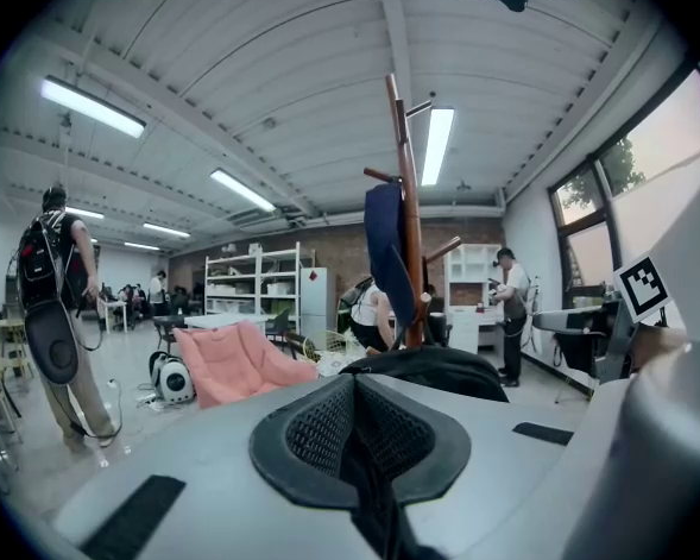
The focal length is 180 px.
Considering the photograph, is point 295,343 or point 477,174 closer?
point 295,343

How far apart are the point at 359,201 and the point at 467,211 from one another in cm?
199.6

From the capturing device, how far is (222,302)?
3.598 meters

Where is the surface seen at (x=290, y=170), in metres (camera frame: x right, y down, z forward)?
(-0.873, -1.624, 2.370)

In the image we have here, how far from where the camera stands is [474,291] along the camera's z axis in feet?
9.157

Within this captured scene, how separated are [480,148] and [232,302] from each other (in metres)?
5.088

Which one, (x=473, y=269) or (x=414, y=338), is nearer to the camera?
(x=414, y=338)

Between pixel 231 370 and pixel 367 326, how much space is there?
3.905 ft

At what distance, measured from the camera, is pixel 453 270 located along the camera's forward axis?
2.792 m

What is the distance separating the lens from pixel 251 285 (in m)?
3.562

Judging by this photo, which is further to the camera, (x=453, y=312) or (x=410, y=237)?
(x=453, y=312)

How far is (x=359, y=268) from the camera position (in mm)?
3467

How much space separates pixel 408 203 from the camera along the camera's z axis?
32.9cm

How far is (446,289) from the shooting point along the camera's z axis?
287.5cm

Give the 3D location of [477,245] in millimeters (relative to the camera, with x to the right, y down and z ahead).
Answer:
(2197, -613, 2723)

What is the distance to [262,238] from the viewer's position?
4147mm

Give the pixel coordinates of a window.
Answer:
(637, 181)

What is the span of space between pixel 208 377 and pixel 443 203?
13.552 feet
